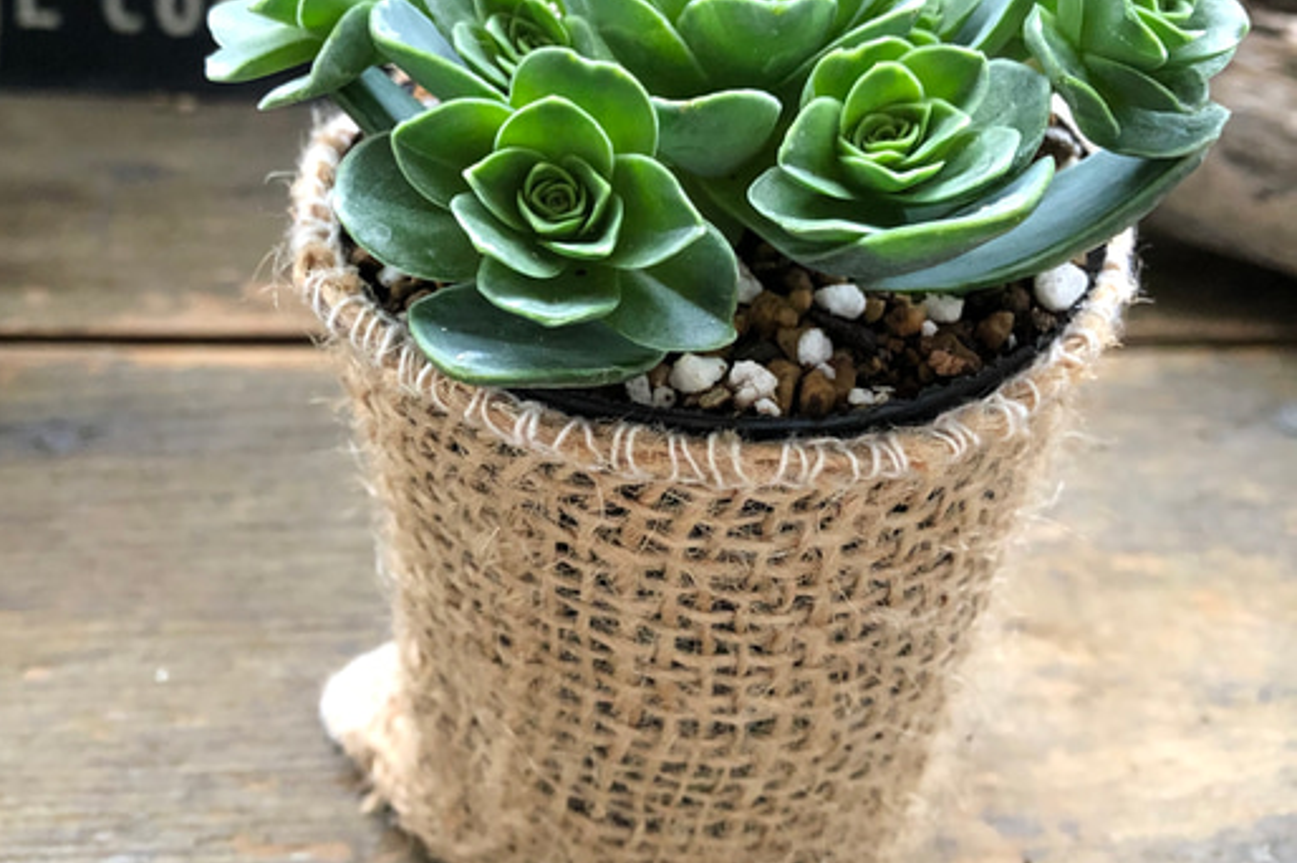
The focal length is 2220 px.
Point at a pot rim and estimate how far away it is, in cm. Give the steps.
Pixel: (657, 432)
Edges: (309, 304), (1050, 402)
Size in the image = sqrt((1050 - 309)**2 + (402 - 304)**2) = 747 px
True size ~ 7.9 cm
Distance from the camera = focal length * true size / size in the image = 2220 * 7.9 / 747 = 23.5 cm
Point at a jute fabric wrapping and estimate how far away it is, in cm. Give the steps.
Pixel: (669, 634)
Edges: (389, 574), (942, 702)
Size in the image = sqrt((942 - 389)**2 + (702 - 574)**2) = 568 px
True size ~ 6.6 cm
Distance from the camera = focal length * true size / size in the image = 2220 * 6.6 / 568 = 25.8 cm
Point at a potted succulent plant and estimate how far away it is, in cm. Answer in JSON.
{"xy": [715, 319], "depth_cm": 22.3}
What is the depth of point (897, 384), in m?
0.241
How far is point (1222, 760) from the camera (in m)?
0.325
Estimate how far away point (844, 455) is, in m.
0.231
